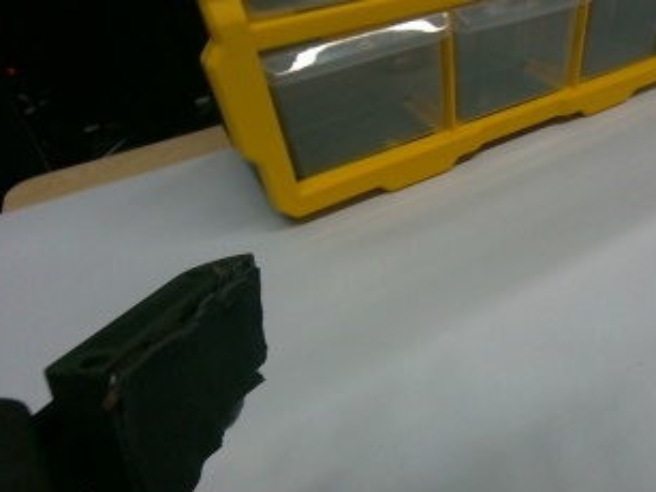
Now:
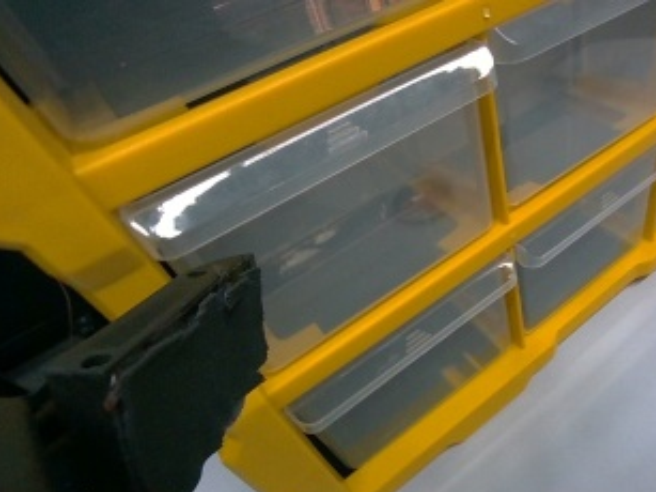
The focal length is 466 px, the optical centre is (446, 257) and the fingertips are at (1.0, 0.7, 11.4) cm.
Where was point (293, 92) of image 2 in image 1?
out of view
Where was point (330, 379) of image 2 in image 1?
[297, 46]
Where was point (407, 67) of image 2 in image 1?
out of view
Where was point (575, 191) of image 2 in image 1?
out of view
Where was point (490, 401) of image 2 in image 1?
[419, 160]
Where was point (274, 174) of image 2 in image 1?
out of view
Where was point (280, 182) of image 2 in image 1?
out of view
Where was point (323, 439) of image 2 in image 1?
[283, 106]
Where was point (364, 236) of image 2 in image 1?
out of view
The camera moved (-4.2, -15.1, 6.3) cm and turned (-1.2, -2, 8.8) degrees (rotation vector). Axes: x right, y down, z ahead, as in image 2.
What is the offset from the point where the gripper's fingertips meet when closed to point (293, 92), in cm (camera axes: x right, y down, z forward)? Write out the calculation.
Same point in image 1: out of view, so can't triangulate
Depth by eye ≈ 12.3 cm
Right of the camera = (x - centre x) * depth / focal length = (293 - 446) * 12.3 / 466 = -4.0 cm
Down from the camera = (y - centre y) * depth / focal length = (92 - 257) * 12.3 / 466 = -4.4 cm
From the fingertips = (right, down, depth) - fingertips = (-4.0, -4.4, 12.3) - (1.0, 0.7, 11.4) = (-5.0, -5.1, 0.9) cm
Would closing now pinch that exact spot? no
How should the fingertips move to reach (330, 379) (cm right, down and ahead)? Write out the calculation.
Same point in image 1: (297, 46)
Lens distortion: small
With the camera's turn undone = (297, 46) rotated by (1.2, 2, -8.8) degrees = (282, 61)
Shift in y = 61 - 379 = -318 px
Pixels from centre = 61 - 257 = -196 px
Depth = (focal length * move down - pixels from centre * move ahead) / shift = (466 * (-15.1) - (-196) * 6.3) / (-318) = (-7036.6 - (-1234.8)) / (-318) = -5801.8 / (-318) = 18.2 cm
Right of the camera = (x - centre x) * depth / focal length = (330 - 446) * 18.2 / 466 = -4.5 cm
Down from the camera = (y - centre y) * depth / focal length = (379 - 257) * 18.2 / 466 = 4.8 cm
From the fingertips = (right, down, depth) - fingertips = (-4.5, 4.8, 18.2) - (1.0, 0.7, 11.4) = (-5.5, 4.1, 6.8) cm
Would closing now pinch that exact spot? no
